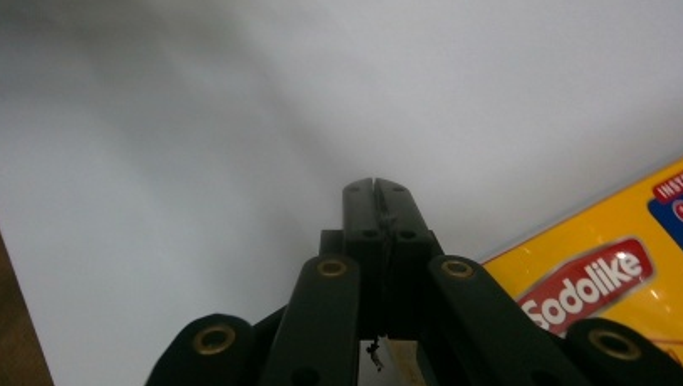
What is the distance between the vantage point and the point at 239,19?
181mm

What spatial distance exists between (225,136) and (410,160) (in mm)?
80

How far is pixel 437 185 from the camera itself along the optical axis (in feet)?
0.510

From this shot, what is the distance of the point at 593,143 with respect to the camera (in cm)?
17.4

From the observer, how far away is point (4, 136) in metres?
0.143

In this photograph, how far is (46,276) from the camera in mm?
124

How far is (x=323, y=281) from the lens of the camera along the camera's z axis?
0.228 ft

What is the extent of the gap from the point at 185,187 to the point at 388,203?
89 mm

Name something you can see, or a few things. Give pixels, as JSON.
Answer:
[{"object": "long yellow cardboard box", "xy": [620, 279]}]

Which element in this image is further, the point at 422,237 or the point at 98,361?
the point at 98,361

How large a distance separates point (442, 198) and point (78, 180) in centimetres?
14.5

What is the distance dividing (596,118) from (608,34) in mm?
64

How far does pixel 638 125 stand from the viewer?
0.182 meters

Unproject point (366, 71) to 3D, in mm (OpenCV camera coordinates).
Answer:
(12, -59, 177)

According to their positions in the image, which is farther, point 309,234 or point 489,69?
point 489,69

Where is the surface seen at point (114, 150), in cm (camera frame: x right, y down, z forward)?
(-9.2, -1.7, 14.6)

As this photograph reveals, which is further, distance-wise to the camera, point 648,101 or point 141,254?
point 648,101

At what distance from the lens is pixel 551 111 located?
0.179m
